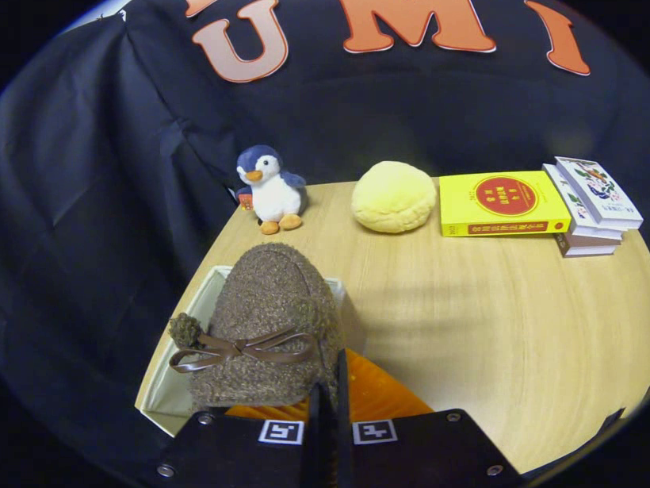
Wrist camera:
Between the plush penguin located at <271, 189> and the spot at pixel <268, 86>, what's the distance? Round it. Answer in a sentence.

The distance of the plush penguin located at <271, 189> from the spot at pixel <268, 86> is about 0.37 meters.

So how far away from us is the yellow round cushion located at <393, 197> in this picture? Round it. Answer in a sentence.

The distance between the camera and the yellow round cushion located at <393, 197> comes out to 0.44 meters.

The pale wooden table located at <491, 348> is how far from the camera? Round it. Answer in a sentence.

Along the camera's viewing axis, the pale wooden table located at <491, 348> is 0.29 meters out.

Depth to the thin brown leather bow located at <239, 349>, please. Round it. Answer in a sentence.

The camera sees the thin brown leather bow located at <239, 349> at a depth of 0.12 meters.

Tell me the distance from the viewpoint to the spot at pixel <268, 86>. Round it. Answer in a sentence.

By my estimate, the spot at pixel <268, 86> is 0.60 meters from the camera.

